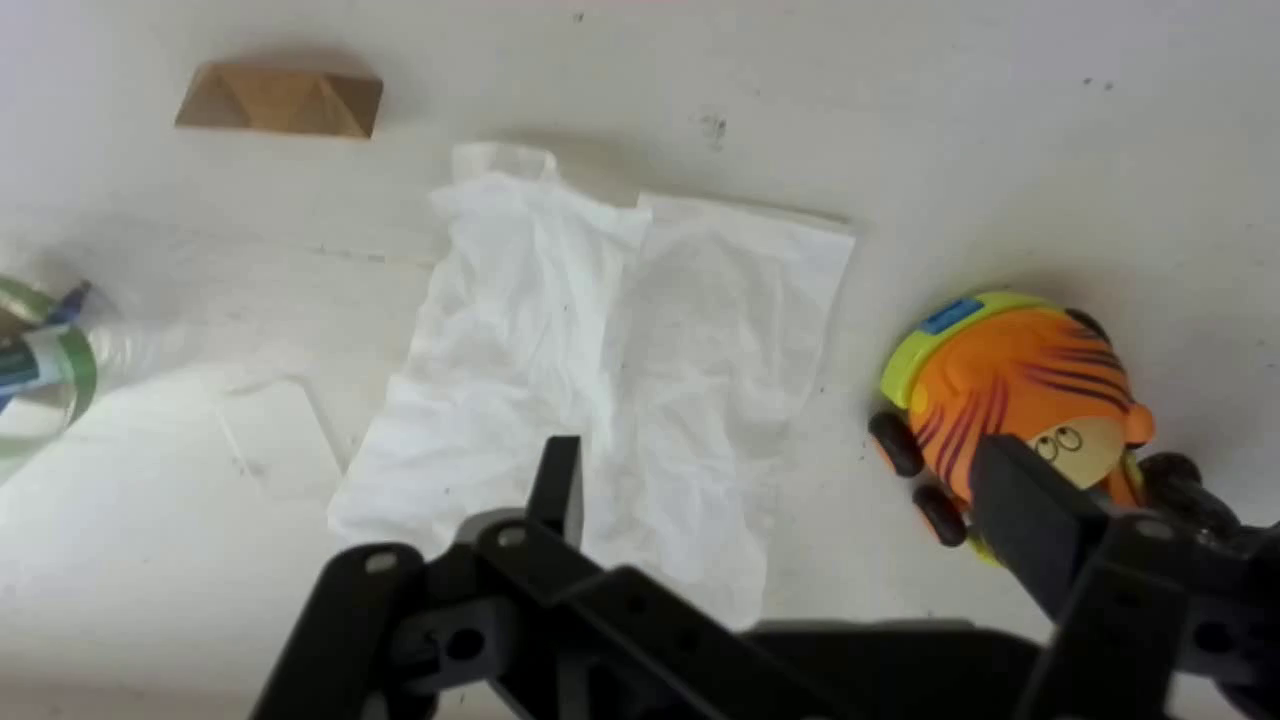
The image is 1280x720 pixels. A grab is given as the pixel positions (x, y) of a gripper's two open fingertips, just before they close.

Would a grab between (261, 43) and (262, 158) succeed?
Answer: Yes

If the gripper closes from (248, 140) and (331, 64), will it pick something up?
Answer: No

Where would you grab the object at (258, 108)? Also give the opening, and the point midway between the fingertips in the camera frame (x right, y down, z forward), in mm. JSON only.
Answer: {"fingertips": [[284, 39], [294, 162]], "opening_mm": 42, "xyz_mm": [-127, -93, 262]}

